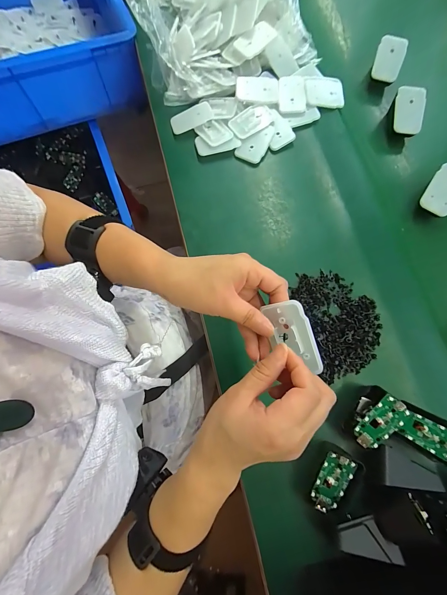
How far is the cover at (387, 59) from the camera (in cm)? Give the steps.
Opposite edges: (396, 36), (383, 82)
Real size ≈ 7.8 cm
Apparent size = √((396 - 383)² + (82 - 36)²) = 48 px
Focal length ≈ 270 px
Depth = focal length × real size / apparent size = 270 × 7.8 / 48 = 43.9 cm
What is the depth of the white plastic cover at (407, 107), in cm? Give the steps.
Opposite edges: (412, 86), (406, 135)
Real size ≈ 7.6 cm
Apparent size = √((412 - 406)² + (135 - 86)²) = 49 px
Depth = focal length × real size / apparent size = 270 × 7.6 / 49 = 41.9 cm
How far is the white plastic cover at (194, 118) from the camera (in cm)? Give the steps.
Opposite edges: (172, 129), (211, 108)
Real size ≈ 7.3 cm
Apparent size = √((211 - 172)² + (129 - 108)²) = 44 px
Depth = focal length × real size / apparent size = 270 × 7.3 / 44 = 44.8 cm
